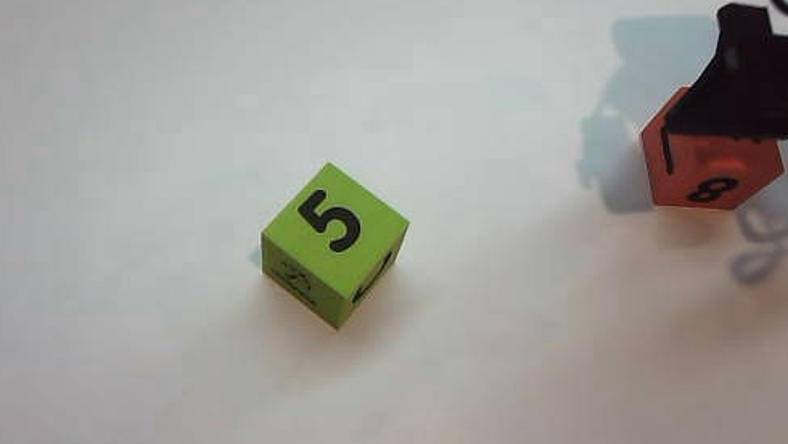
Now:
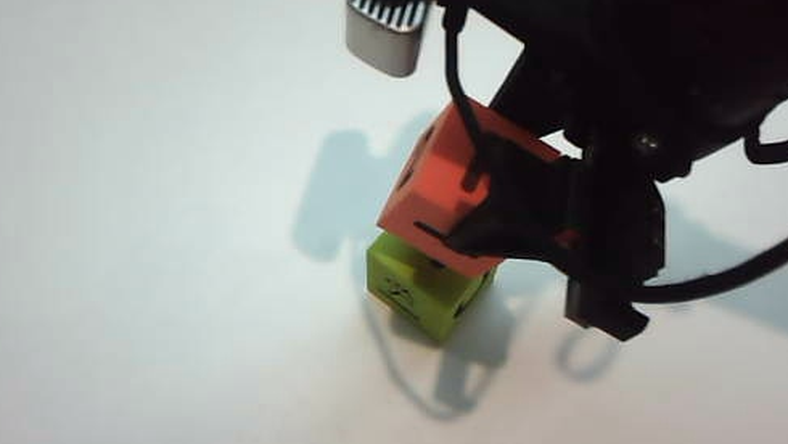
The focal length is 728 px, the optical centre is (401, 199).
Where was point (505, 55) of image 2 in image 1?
[414, 30]
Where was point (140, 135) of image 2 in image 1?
[15, 99]
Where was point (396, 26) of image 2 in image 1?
moved
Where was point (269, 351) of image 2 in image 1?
[156, 336]
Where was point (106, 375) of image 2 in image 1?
out of view
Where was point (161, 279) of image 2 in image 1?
[36, 257]
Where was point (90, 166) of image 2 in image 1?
out of view
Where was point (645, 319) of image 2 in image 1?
moved
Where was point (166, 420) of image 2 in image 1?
[39, 411]
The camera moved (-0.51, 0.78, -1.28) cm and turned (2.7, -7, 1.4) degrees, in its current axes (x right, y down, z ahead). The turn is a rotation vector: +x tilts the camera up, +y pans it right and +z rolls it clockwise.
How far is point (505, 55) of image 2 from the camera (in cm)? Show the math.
Match in image 1: (414, 30)
Lens distortion: small
With the camera's turn undone = (414, 30) rotated by (-2.7, 7, -1.4) degrees = (499, 63)
Parallax in y = 63 - 55 = 8 px, too small to triangulate
Depth by eye ≈ 48.2 cm
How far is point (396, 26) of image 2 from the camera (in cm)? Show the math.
Match in image 1: it moved, so can't triangulate
Depth by eye ≈ 21.3 cm
